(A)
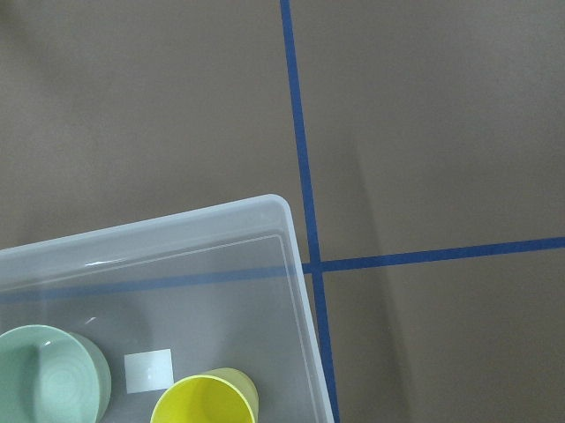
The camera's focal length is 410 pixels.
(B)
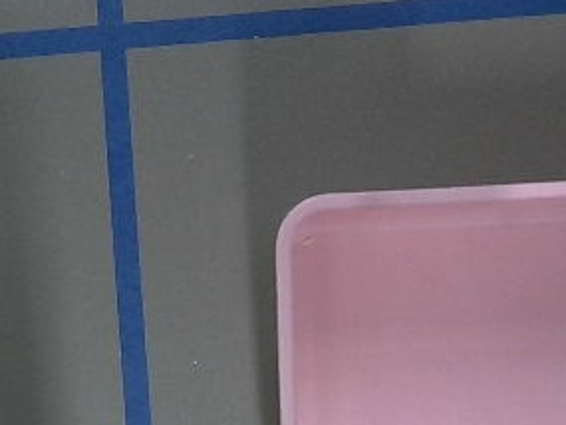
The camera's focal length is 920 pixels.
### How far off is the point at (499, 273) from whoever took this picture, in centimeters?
36.6 centimetres

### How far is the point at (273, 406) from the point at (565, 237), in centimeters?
12.9 centimetres

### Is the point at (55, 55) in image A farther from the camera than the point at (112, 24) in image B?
Yep

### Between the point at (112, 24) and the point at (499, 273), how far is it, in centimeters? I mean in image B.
17.8 centimetres

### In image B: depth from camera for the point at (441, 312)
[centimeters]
36.3 centimetres

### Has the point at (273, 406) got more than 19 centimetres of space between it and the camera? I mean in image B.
Yep

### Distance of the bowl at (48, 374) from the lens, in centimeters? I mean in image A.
38.8 centimetres

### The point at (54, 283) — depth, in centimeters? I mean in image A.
40.3 centimetres

